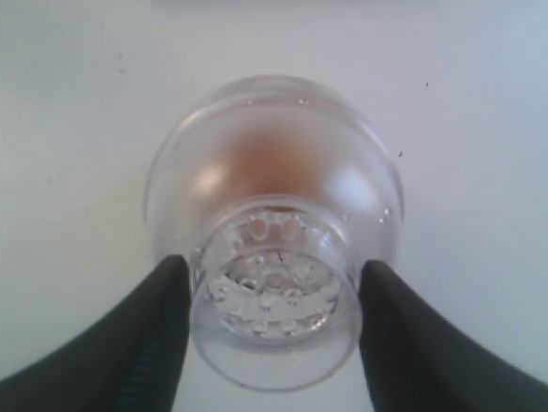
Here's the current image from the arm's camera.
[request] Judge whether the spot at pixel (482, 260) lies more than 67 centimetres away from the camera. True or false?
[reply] False
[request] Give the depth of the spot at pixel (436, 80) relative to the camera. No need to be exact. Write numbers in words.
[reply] Thirty-five centimetres
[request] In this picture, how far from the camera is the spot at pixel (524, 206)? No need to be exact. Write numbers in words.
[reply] Thirty-seven centimetres
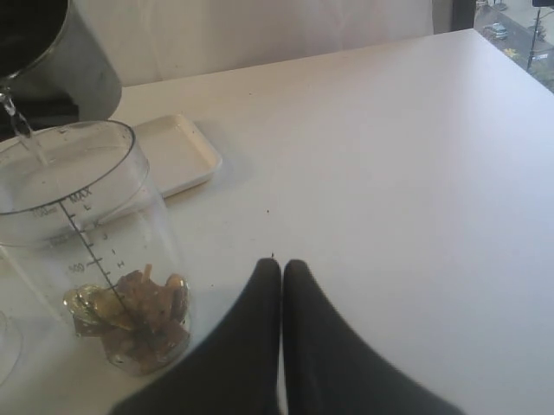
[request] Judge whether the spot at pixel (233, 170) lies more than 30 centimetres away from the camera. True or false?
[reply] True
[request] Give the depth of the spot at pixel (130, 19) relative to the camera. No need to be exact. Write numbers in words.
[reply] Sixty-seven centimetres
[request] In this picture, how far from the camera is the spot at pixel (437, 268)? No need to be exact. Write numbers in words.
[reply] Thirty-two centimetres
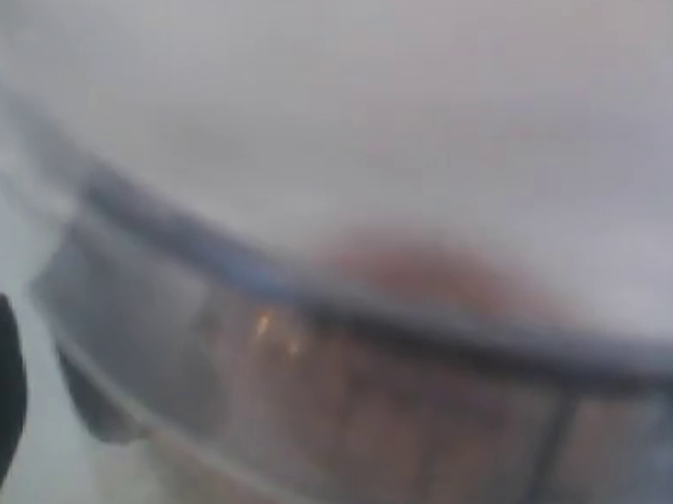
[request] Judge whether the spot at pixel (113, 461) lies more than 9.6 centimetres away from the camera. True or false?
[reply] True
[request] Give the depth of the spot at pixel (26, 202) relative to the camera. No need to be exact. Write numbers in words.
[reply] Twenty-six centimetres
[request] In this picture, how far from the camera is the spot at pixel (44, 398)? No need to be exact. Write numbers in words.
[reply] Twenty-one centimetres
